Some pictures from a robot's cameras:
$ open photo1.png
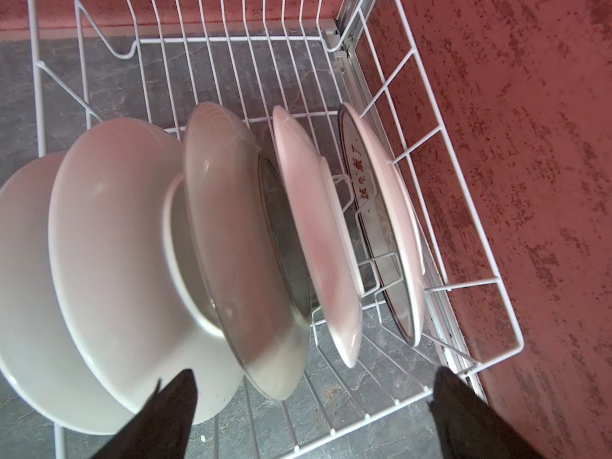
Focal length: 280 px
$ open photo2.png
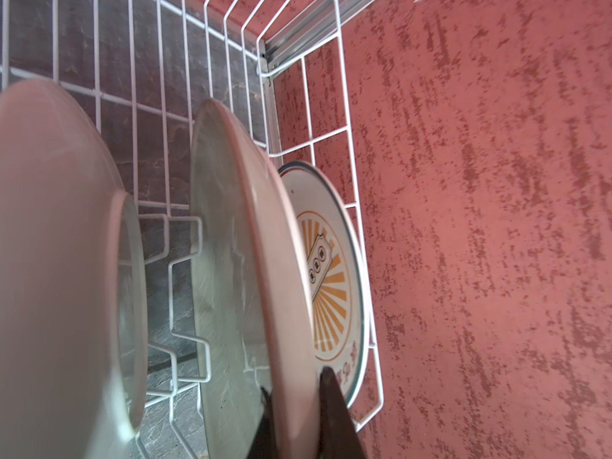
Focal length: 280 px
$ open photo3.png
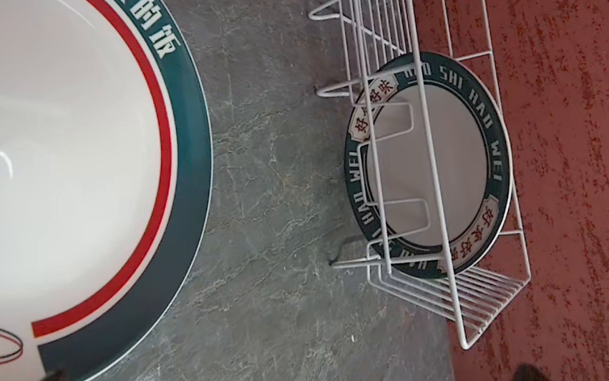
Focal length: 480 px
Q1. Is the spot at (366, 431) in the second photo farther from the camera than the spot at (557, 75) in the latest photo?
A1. no

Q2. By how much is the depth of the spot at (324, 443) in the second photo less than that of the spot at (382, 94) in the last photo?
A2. 38.8 cm

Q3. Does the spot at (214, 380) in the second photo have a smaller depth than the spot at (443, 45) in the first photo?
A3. yes

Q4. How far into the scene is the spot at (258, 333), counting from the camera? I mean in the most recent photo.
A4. approx. 35.8 cm

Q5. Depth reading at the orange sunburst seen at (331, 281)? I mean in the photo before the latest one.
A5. approx. 23.1 cm

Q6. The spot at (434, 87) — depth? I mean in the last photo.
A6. approx. 40.8 cm

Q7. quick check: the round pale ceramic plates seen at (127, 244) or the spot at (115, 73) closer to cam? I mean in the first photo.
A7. the round pale ceramic plates seen at (127, 244)

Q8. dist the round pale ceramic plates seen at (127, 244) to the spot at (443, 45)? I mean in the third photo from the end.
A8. approx. 37.4 cm

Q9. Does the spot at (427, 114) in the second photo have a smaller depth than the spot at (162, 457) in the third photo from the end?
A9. no

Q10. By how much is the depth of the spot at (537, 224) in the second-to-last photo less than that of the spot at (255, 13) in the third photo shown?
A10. 12.0 cm

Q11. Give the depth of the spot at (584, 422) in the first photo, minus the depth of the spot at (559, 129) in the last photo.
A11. -41.3 cm

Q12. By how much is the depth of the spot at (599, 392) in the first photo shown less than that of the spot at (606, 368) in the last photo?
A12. 42.6 cm

